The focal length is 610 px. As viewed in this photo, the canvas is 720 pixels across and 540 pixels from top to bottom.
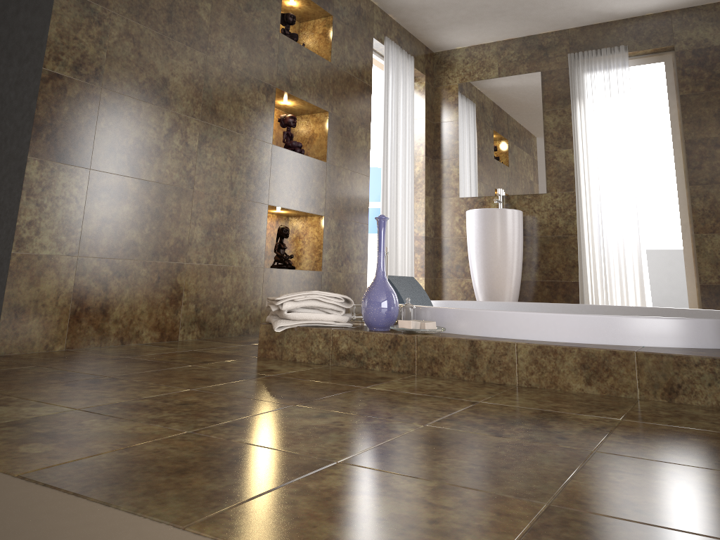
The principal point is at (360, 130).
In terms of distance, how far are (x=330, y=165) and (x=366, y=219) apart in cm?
59

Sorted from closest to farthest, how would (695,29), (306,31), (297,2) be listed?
(297,2)
(306,31)
(695,29)

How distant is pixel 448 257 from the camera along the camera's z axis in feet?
17.6

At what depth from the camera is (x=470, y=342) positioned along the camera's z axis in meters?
1.92

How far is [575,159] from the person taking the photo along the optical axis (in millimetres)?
4972

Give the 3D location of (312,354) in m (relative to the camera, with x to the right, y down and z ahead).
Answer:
(-0.17, 0.81, 2.19)

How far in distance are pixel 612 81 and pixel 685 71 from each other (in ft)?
1.75

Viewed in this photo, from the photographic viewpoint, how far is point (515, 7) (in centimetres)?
493

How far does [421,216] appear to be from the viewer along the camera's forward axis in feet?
17.7

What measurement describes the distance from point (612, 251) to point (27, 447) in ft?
14.6

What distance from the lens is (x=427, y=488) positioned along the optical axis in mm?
865

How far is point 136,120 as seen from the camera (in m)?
2.76

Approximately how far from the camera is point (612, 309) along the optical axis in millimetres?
3397

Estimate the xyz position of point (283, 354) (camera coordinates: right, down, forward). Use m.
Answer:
(-0.28, 0.83, 2.25)

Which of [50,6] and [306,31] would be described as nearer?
[50,6]

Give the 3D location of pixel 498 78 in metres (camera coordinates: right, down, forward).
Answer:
(1.26, -0.47, 5.51)

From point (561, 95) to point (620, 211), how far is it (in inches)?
42.6

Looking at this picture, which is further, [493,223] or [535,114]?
[535,114]

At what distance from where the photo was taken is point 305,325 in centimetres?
225

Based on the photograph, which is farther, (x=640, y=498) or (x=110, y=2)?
(x=110, y=2)

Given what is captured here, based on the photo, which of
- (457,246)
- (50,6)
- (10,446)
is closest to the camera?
(10,446)

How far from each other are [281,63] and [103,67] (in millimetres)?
1292

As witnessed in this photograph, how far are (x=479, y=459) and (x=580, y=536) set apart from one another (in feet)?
1.05
